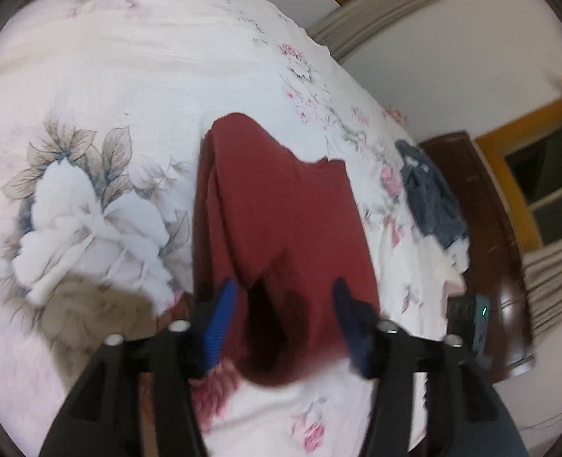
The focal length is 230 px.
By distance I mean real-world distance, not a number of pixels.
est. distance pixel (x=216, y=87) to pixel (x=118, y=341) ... 14.2 inches
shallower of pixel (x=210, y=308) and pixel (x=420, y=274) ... pixel (x=210, y=308)
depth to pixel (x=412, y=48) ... 43.6 inches
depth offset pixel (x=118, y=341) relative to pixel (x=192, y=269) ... -4.8 inches
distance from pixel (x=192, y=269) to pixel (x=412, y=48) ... 77.0 inches
